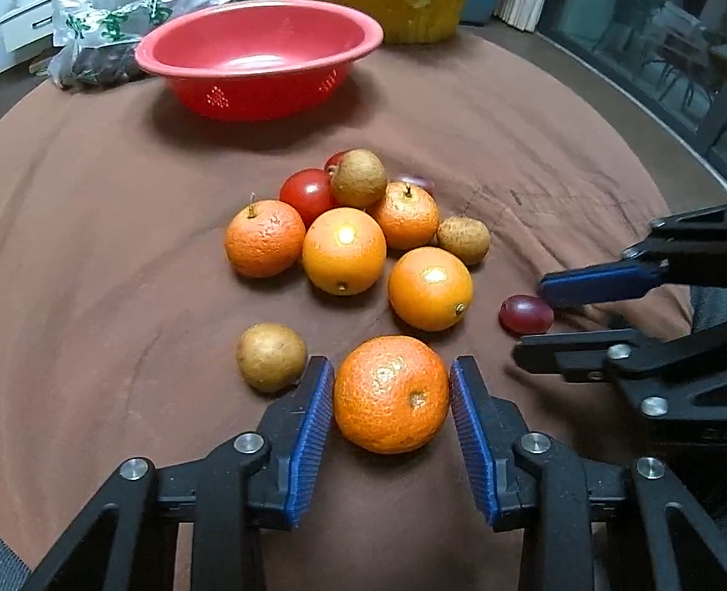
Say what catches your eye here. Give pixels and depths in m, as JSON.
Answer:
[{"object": "red basket bowl", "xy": [260, 53], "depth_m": 0.318}, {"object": "lone brown fruit", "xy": [271, 358], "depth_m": 0.141}]

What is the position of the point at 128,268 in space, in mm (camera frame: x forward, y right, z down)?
(179, -123, -12)

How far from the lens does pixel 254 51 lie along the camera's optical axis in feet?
1.03

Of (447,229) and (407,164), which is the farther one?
(407,164)

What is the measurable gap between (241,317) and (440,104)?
24.8cm

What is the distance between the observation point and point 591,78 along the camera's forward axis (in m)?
1.78

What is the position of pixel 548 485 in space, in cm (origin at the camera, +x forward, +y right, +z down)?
(6.4, 3.5, 3.8)

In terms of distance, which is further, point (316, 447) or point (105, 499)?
point (316, 447)

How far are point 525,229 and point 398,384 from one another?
5.93 inches

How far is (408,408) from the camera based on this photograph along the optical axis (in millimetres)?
114

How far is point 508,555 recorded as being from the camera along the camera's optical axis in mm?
122

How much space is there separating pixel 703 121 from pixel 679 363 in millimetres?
2394

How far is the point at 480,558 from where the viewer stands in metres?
0.12

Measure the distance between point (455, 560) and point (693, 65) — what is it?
2.73 meters

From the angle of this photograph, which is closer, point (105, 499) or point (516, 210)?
point (105, 499)

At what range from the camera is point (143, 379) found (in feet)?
0.49

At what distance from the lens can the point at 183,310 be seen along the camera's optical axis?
0.17 meters

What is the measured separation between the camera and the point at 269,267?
0.557 ft
